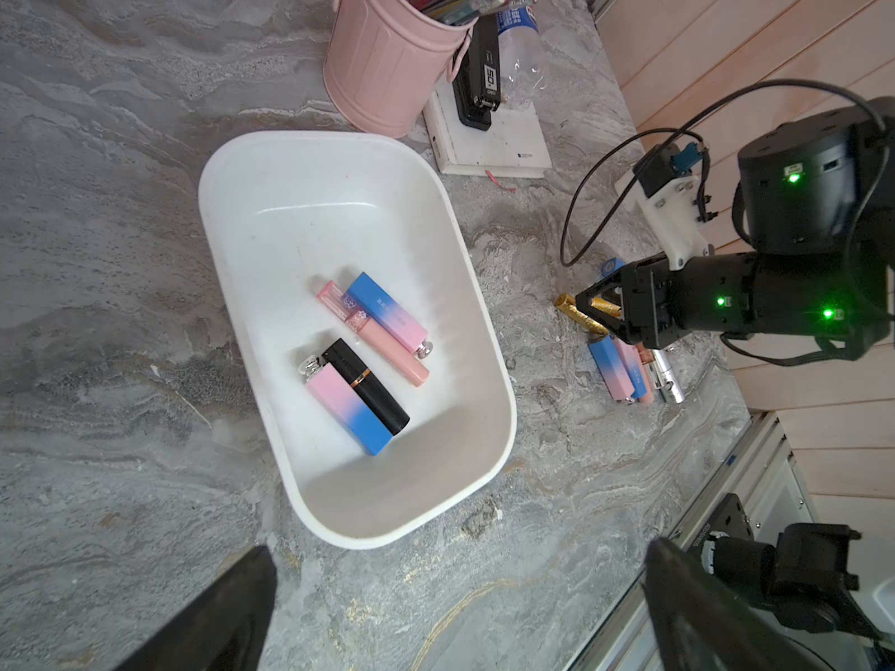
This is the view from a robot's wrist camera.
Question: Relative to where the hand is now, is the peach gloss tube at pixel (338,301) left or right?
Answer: Left.

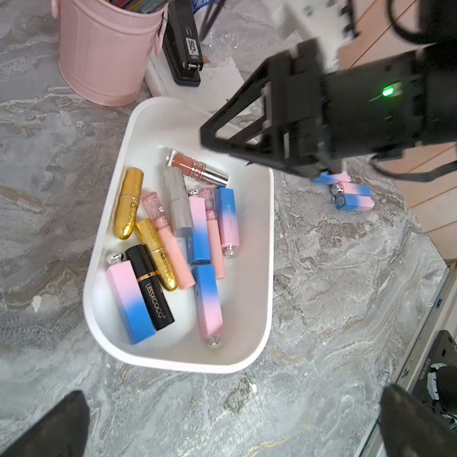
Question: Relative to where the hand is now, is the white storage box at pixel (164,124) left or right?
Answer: Left.

